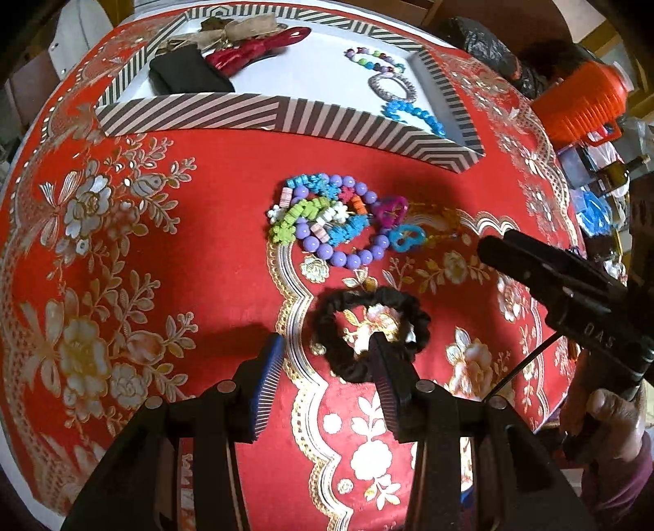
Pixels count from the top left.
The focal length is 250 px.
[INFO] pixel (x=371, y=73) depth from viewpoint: 21.8 cm
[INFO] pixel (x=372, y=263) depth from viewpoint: 16.1 cm
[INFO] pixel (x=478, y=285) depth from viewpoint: 18.7 cm
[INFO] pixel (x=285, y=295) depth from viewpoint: 14.1 cm
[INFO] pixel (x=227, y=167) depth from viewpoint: 14.7 cm
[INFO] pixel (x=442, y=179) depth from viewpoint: 20.3 cm
